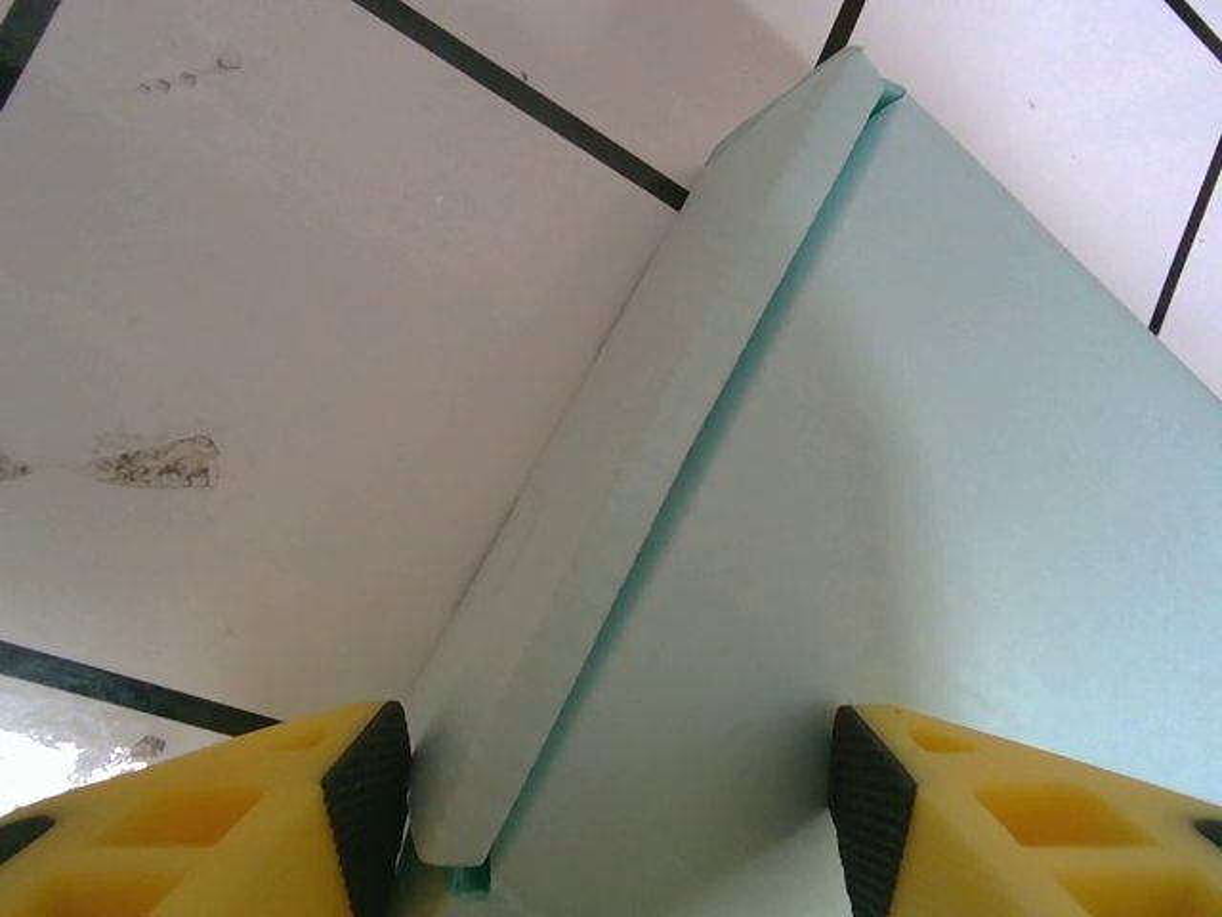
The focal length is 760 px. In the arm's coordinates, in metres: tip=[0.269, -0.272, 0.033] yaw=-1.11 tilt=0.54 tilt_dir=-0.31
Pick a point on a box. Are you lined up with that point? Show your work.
Box: at (936, 478)
Going straight down, the gripper lands at: (618, 737)
Gap right in the picture ~ 0.038 m
Gap up in the picture ~ 0.032 m
Picture right, in the arm's axes = (cos(yaw), sin(yaw)) = (cos(-1.11), sin(-1.11)) = (0.445, -0.896)
Picture up, in the arm's axes = (-sin(yaw), cos(yaw)) = (0.896, 0.445)
Move = gap right * picture right + gap up * picture up = 0.038 * (0.445, -0.896) + 0.032 * (0.896, 0.445) = (0.046, -0.020) m
Goal = tip + move = (0.269, -0.272) + (0.046, -0.020) = (0.315, -0.292) m
Distance to move = sqrt(0.046**2 + (-0.020)**2) = 0.050 m
Lined up (within 0.02 m)? 0.050 >= 0.02, so no
